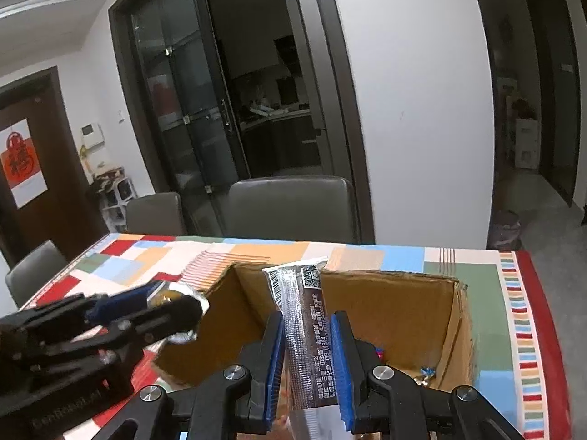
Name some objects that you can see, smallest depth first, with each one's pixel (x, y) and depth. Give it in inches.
- cardboard box: [418, 320]; 9.8 in
- dark gray chair: [318, 208]; 25.4 in
- dark gray chair: [161, 213]; 34.2 in
- trash bin: [504, 229]; 51.4 in
- white wall intercom: [92, 135]; 68.3 in

